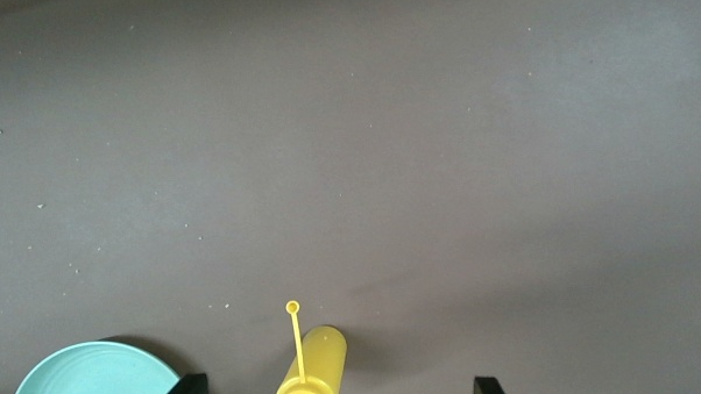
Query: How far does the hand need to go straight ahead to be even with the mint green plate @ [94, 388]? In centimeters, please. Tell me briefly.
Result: 30.0 cm from the fingertips.
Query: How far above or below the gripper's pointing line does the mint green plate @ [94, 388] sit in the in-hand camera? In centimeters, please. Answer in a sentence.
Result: Go 15.3 cm down.
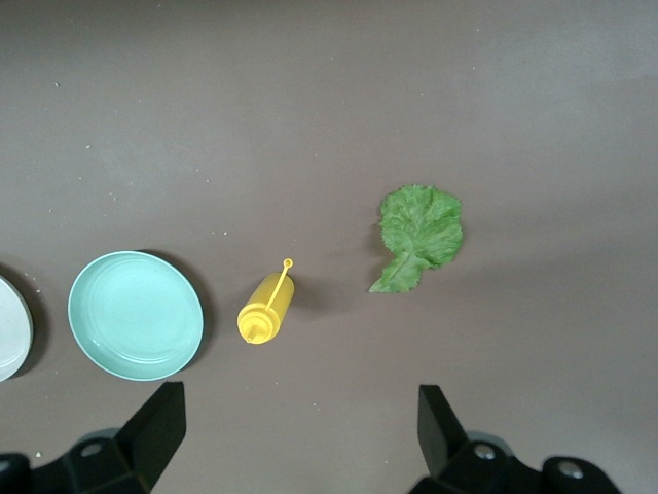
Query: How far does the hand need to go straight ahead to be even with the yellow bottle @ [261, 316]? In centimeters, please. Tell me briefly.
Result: 26.4 cm from the fingertips.
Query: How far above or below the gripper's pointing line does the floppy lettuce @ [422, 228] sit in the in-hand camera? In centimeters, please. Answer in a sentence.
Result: Go 4.2 cm up.
